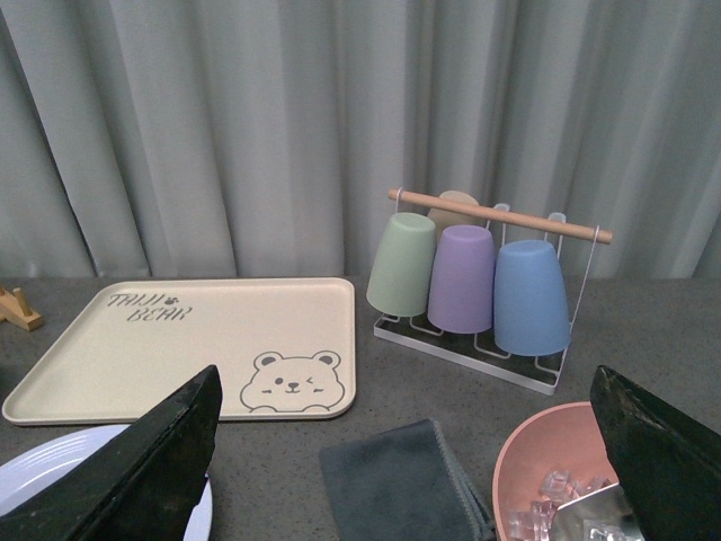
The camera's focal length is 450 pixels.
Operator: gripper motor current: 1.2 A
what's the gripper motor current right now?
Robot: the gripper motor current is 1.2 A.
Operator: distance from camera to the pink bowl at (x=552, y=473)? [centimetres] Round it.
Robot: 37 cm.
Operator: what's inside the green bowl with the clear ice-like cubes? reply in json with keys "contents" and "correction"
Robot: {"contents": "clear ice-like cubes and a metal scoop-like thing", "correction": "the bowl is pink, not green"}
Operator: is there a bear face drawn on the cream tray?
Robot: yes, there is
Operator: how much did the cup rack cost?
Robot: i can't tell what the rack cost from a photo.
